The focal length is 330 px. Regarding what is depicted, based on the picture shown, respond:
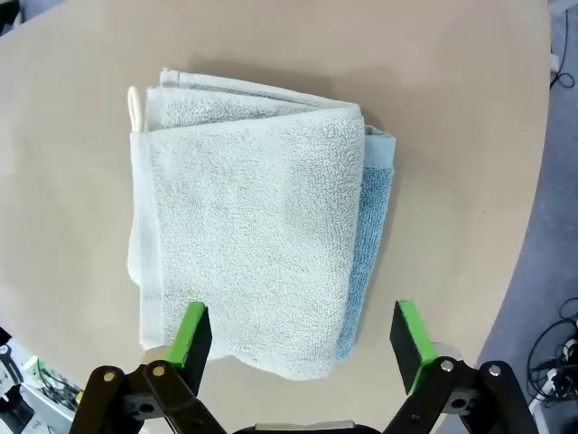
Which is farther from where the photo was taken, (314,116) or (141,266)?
(141,266)

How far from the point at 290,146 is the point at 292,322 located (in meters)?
0.117

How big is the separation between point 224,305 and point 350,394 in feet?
0.538

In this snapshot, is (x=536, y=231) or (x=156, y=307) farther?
(x=536, y=231)

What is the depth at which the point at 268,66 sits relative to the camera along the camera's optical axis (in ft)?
0.720

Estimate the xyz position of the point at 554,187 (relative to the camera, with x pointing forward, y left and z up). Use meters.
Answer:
(0.877, -0.929, 0.120)

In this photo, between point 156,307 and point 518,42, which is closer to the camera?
point 518,42

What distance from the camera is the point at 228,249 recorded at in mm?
205

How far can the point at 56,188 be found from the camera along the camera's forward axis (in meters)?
0.316

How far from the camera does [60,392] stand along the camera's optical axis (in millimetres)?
741

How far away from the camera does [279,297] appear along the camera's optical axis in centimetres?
21.3

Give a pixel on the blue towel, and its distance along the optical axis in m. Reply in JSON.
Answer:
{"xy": [368, 235], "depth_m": 0.202}

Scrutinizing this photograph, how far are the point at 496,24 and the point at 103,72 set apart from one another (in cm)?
33.6

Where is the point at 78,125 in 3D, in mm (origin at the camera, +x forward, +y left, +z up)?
(281, 221, 101)

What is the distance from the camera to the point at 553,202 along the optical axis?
89.5cm

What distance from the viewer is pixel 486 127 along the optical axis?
192 mm

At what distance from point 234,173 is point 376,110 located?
10.6 cm

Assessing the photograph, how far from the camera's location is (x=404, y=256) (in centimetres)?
23.4
